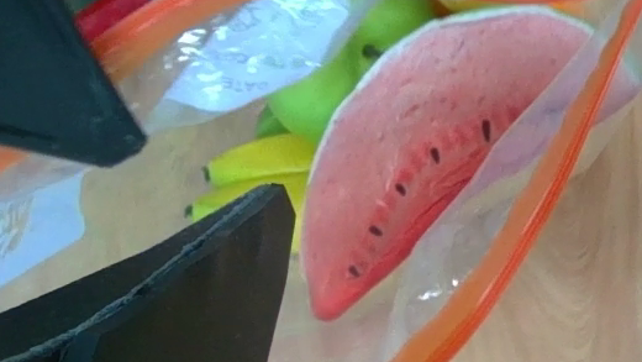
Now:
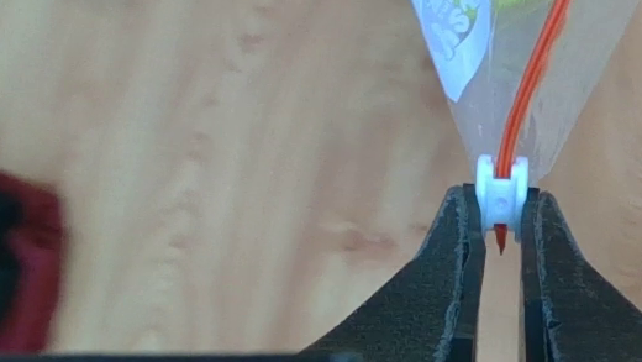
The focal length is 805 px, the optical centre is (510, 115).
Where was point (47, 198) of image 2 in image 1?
out of view
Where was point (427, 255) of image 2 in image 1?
on the gripper
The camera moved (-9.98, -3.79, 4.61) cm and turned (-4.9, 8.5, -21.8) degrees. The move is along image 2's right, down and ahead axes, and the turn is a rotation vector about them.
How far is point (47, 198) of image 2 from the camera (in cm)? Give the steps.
Match in image 1: out of view, so can't triangulate
Estimated depth ≈ 41.4 cm
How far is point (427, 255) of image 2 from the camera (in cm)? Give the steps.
Match in image 1: it moves with the camera, so can't triangulate
Estimated depth ≈ 11.1 cm
